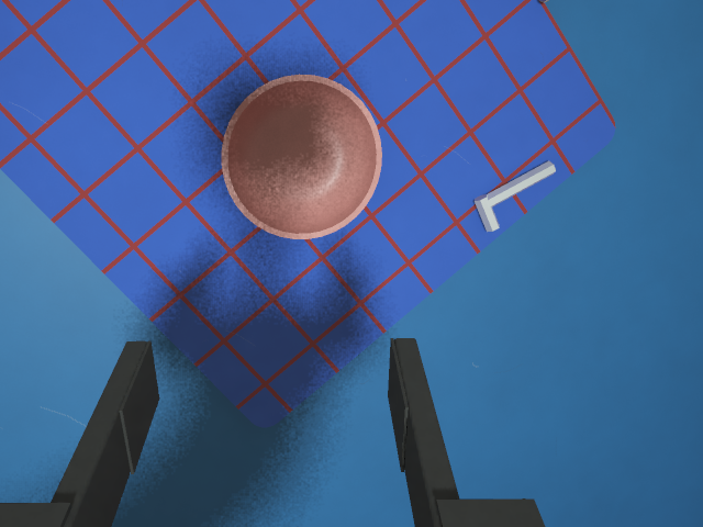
Checking: how far is the bowl @ (301, 156) from my camera right now? Measure in mm. Answer: Roughly 331 mm from the viewpoint.
Estimate how far from the lens the spot at pixel (515, 167) is. Measure in mm. Answer: 368 mm or so.
Say the depth of the hex key @ (508, 192). Measure in mm. Answer: Its depth is about 363 mm.
how far apart the bowl @ (301, 156) and the hex key @ (508, 192)
Measure in mm. Answer: I'd say 120 mm.
